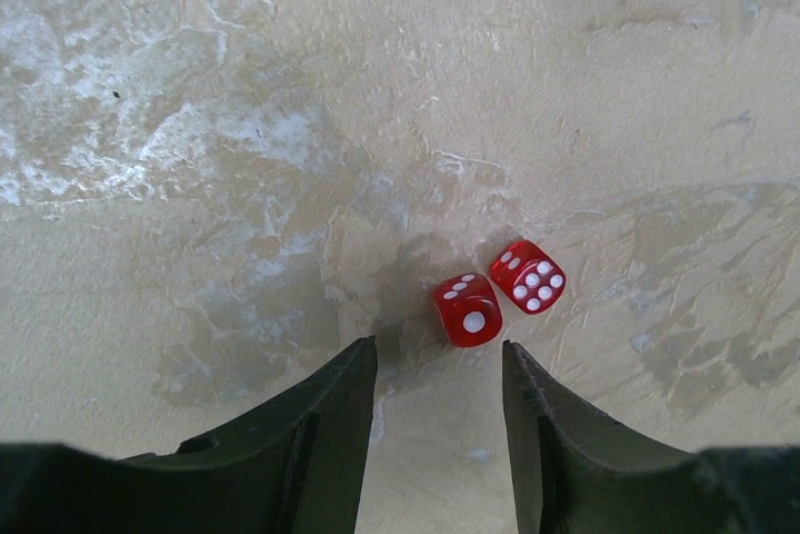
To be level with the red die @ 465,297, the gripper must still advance 9 mm.
